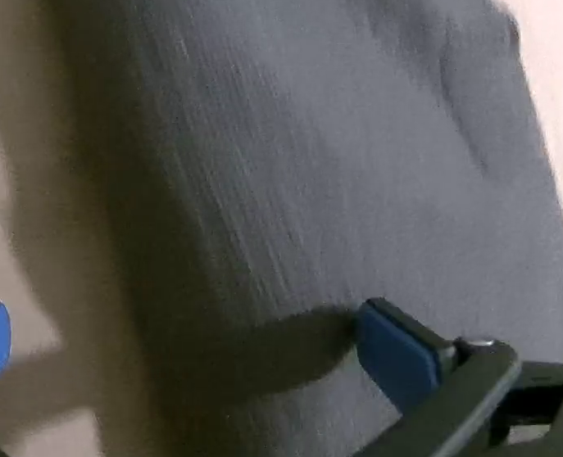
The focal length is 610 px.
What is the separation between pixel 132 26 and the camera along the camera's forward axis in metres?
0.152

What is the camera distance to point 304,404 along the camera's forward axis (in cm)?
15.1

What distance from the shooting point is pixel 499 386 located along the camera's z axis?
3.57 inches

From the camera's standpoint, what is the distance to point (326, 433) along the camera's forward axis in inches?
5.90

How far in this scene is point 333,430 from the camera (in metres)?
0.151

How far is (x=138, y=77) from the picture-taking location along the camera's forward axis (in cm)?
15.1

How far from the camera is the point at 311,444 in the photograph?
0.486 feet

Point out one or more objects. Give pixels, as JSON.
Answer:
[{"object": "garment", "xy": [251, 27]}]

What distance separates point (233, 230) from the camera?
0.481ft
